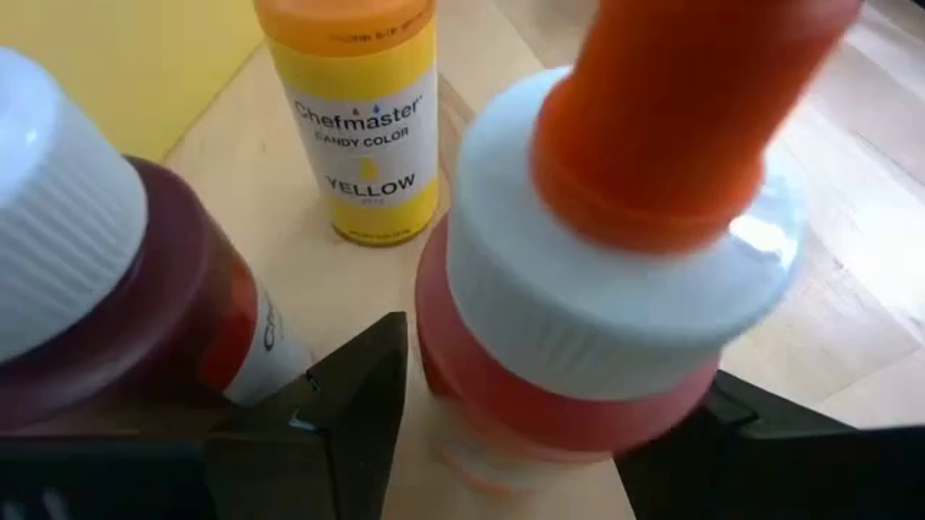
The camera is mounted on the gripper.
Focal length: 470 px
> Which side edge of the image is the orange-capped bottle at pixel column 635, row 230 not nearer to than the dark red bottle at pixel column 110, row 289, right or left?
left
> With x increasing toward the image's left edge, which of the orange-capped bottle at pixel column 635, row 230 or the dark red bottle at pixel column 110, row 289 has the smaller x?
the orange-capped bottle
